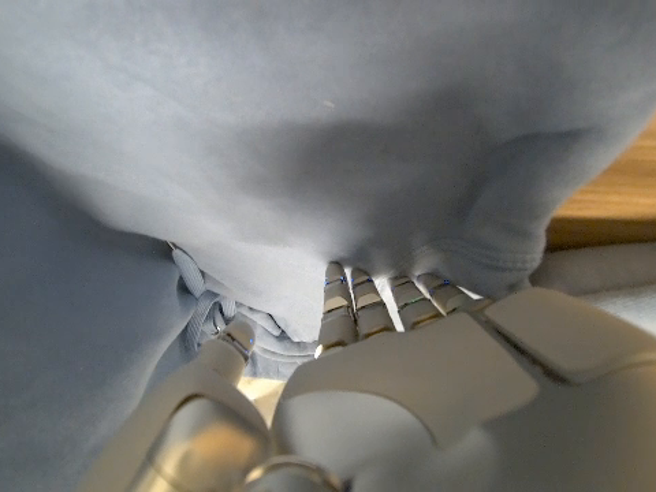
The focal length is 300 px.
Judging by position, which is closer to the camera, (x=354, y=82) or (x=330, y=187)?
(x=354, y=82)

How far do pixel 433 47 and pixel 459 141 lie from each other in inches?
0.95

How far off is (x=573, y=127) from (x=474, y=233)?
1.46 inches

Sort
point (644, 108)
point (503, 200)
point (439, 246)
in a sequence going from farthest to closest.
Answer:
point (439, 246)
point (503, 200)
point (644, 108)

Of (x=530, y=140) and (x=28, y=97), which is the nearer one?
(x=530, y=140)

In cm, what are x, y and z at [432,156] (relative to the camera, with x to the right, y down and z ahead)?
(3.0, -2.3, 8.7)

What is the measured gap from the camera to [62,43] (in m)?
0.08

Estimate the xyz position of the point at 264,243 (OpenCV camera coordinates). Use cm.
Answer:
(-2.8, -0.1, 13.4)

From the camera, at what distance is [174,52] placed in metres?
0.08

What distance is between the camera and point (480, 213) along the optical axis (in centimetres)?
9.7

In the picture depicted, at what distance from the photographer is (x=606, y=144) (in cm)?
7.2

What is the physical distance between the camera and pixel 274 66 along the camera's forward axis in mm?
77

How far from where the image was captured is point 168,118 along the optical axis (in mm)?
96

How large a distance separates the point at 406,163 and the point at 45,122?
0.12 m

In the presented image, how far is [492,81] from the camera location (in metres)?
0.07

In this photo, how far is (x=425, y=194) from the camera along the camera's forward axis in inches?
3.83

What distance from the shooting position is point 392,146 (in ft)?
0.28

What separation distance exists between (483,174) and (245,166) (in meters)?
0.07

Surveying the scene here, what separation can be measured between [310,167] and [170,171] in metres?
0.06

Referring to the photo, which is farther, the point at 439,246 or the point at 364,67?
the point at 439,246

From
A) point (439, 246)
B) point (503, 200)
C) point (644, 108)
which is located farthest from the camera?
point (439, 246)

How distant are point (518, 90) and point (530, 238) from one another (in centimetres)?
4.2

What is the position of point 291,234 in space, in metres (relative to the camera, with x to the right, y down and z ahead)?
(-0.015, -0.004, 0.124)
